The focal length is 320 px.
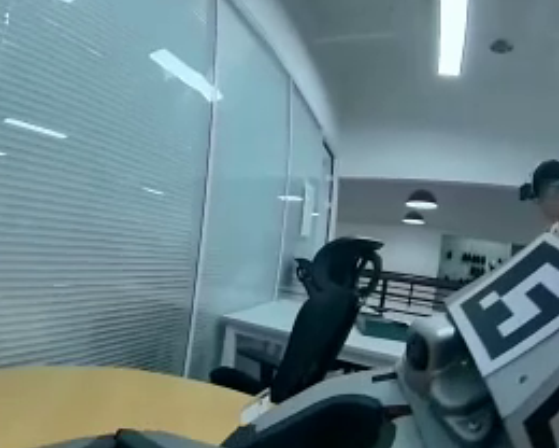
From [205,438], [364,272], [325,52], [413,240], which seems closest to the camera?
[205,438]

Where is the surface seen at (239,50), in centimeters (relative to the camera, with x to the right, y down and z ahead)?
(-16.7, -101.3, 187.1)

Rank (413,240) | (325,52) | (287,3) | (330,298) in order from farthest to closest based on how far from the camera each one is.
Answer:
(413,240) > (325,52) > (287,3) > (330,298)

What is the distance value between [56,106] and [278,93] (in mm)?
1988

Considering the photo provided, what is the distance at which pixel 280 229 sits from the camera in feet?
8.50

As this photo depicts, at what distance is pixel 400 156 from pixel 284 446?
5.09 m

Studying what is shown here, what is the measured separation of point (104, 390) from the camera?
584 mm

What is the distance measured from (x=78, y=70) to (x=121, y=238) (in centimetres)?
54.3

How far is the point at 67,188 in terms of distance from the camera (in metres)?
0.75

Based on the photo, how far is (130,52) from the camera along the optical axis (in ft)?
3.24

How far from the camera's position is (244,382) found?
121.8cm

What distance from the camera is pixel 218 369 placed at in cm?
125.8

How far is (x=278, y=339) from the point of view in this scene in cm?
169.2

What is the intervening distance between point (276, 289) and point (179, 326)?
4.430 feet

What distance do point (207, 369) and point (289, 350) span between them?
0.92 m

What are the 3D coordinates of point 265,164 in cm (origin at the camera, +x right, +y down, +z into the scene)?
(-8.2, -38.9, 223.6)

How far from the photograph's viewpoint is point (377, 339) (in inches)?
68.67

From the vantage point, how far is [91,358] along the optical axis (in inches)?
32.92

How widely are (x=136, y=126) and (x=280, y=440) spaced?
1.08 m

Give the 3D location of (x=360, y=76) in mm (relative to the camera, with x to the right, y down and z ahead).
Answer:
(1208, -2013, 4755)

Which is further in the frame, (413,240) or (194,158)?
(413,240)

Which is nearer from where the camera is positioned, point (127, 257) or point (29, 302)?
point (29, 302)

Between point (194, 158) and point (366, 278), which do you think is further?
point (194, 158)
